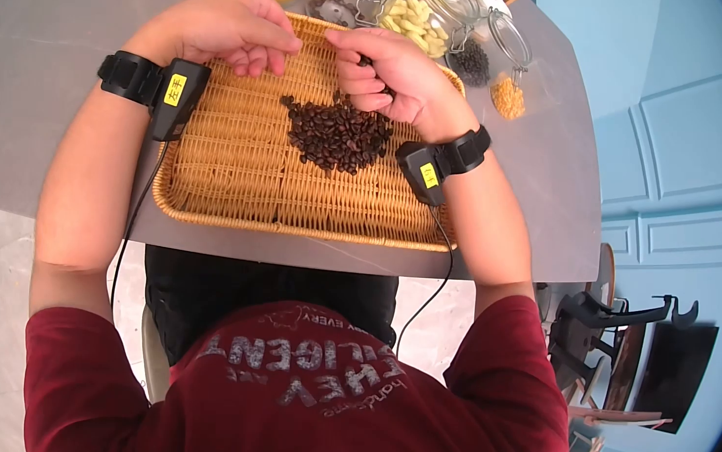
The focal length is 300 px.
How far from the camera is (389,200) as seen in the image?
1.206ft

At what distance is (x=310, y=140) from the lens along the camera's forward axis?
0.32m

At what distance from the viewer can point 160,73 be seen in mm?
175

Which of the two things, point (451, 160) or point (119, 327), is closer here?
point (451, 160)

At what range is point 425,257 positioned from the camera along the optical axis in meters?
0.38

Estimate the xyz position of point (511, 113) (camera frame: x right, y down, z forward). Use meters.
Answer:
(0.285, -0.200, 0.476)

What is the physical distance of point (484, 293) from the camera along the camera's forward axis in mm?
364

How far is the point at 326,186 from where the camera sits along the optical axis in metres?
0.33

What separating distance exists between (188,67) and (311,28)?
182 mm

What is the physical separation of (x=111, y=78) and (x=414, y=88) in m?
0.26

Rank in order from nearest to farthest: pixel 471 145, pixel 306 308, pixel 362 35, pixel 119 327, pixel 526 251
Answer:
pixel 362 35 → pixel 471 145 → pixel 526 251 → pixel 306 308 → pixel 119 327

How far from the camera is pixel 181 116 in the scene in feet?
0.64

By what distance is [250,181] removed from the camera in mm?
294

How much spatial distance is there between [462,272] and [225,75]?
1.332 feet

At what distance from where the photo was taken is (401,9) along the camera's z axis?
1.153 ft

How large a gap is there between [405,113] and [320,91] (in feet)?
0.38

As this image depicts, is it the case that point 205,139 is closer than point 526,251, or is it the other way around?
point 205,139

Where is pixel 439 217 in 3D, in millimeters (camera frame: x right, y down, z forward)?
(106, -11, 395)

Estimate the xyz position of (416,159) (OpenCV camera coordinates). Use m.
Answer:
(0.053, -0.062, 0.275)

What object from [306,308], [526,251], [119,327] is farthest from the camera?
[119,327]

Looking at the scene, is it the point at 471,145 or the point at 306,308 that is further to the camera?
the point at 306,308

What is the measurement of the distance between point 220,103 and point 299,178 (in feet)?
0.40

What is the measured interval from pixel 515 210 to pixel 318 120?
0.796 ft
